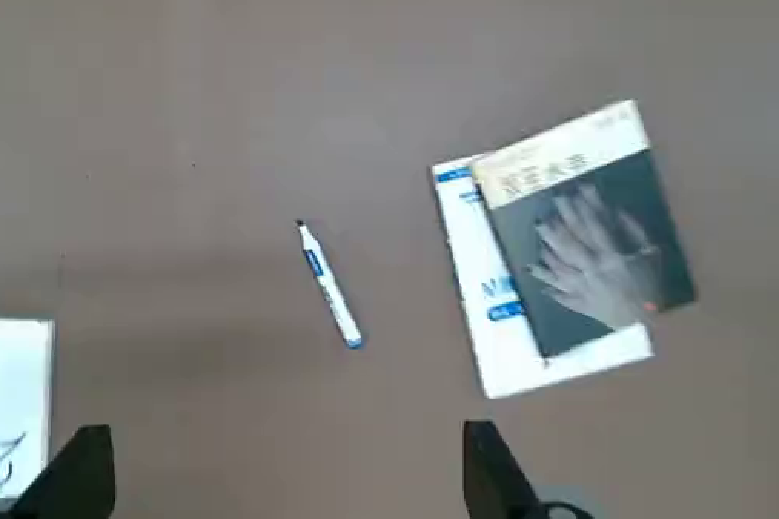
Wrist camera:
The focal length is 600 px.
Input: How far from the tips of my gripper is the marker located at (312, 249)?
A) 225 centimeters B) 74 centimeters C) 43 centimeters D) 129 centimeters
Output: C
